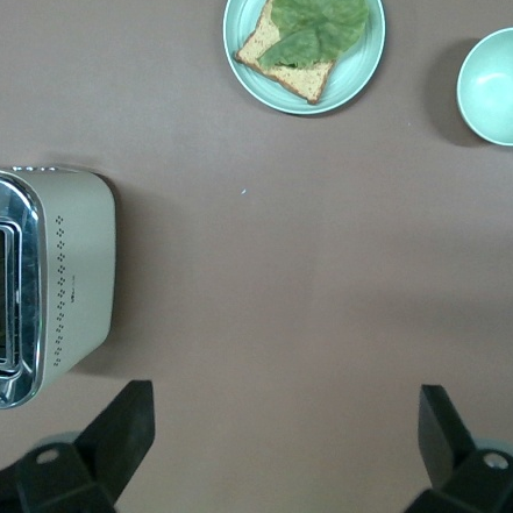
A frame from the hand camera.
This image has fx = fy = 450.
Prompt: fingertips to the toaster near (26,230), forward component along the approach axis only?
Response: 27.9 cm

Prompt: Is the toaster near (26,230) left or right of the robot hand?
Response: left

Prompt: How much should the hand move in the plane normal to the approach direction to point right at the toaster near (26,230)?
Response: 27.4 cm to the left, 4.6 cm up

